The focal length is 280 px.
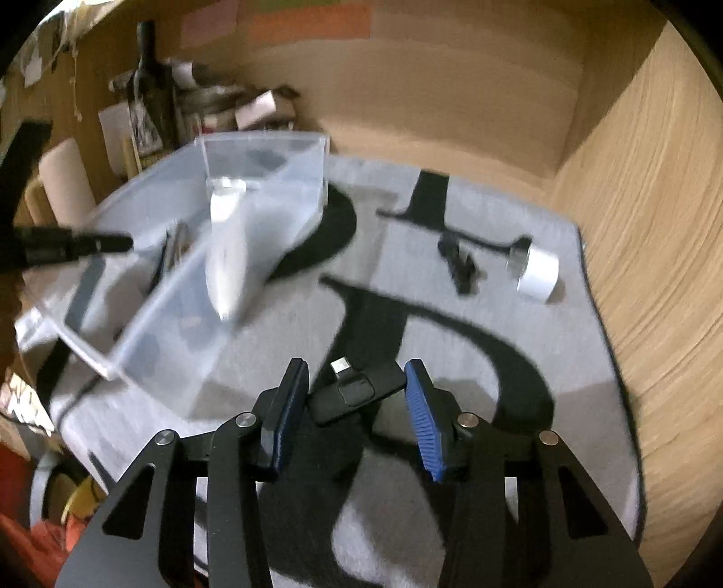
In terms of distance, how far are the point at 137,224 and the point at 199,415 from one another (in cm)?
19.8

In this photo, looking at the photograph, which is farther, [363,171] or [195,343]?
[363,171]

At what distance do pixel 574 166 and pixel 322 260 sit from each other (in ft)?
1.176

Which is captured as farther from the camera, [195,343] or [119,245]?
[119,245]

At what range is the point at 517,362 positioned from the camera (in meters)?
0.165

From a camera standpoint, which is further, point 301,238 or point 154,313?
point 301,238

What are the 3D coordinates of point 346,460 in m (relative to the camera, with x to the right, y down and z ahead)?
(-0.004, 0.080, 0.124)

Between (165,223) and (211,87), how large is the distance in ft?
0.887

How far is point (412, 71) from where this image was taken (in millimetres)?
294

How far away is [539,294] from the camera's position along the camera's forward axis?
0.197 meters

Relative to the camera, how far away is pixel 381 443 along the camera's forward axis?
0.428 ft

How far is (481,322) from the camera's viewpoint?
18.9 cm

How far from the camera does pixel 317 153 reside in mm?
225

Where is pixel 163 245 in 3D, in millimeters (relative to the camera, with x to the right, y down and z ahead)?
(-190, -55, 227)

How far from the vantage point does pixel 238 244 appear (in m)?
0.150

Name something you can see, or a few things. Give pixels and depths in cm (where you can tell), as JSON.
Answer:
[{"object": "black dongle", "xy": [356, 395], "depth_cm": 10.8}, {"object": "white plug adapter", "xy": [537, 271], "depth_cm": 18.6}, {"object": "grey lettered mat", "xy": [564, 362], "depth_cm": 16.4}, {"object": "clear plastic bin", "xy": [267, 180]}]

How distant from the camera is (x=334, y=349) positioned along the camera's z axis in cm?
17.0

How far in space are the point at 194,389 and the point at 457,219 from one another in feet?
0.939
